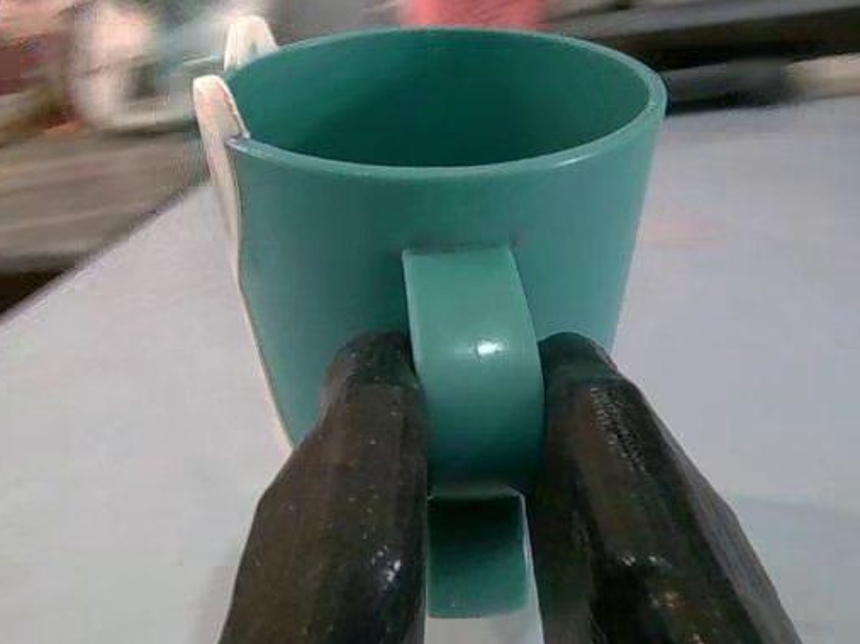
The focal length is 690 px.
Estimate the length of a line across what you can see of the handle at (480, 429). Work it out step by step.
True span ≈ 4.9 cm
Edge pixels: (467, 252), (495, 611)
Span in pixels = √((495 - 467)² + (611 - 252)²) = 360 px
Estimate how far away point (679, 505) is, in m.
0.062
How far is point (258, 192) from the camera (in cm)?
10.4
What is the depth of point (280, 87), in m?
0.152
